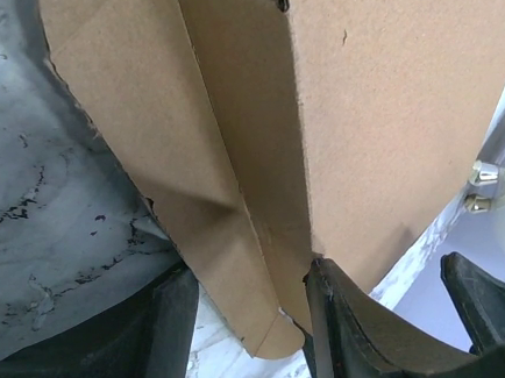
the box located at (x=357, y=45) sideways correction:
right: 2 centimetres
depth of the box located at (x=357, y=45):
9 centimetres
